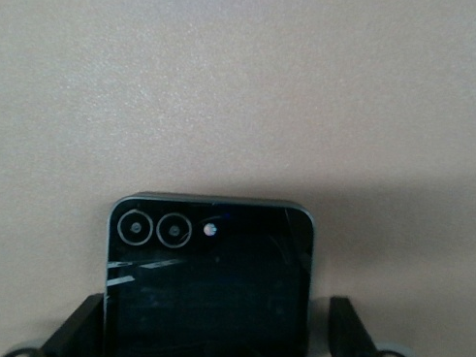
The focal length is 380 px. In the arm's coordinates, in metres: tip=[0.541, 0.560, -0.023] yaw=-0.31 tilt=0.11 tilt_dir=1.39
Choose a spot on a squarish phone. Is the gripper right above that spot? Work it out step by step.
Squarish phone: at (207, 299)
Going straight down, the gripper lands at: (223, 306)
Gap right in the picture ≈ -0.002 m
Gap up in the picture ≈ 0.016 m
Picture right, in the arm's axes = (cos(yaw), sin(yaw)) = (cos(-0.31), sin(-0.31)) = (0.952, -0.305)
Picture up, in the arm's axes = (-sin(yaw), cos(yaw)) = (0.305, 0.952)
Move = gap right × picture right + gap up × picture up = -0.002 × (0.952, -0.305) + 0.016 × (0.305, 0.952) = (0.003, 0.016) m
New position = tip + move = (0.541, 0.560) + (0.003, 0.016) = (0.544, 0.576) m
Length of the move = √(0.003² + 0.016²) = 0.016 m
Lined up (within 0.02 m)? 0.016 < 0.02, so yes
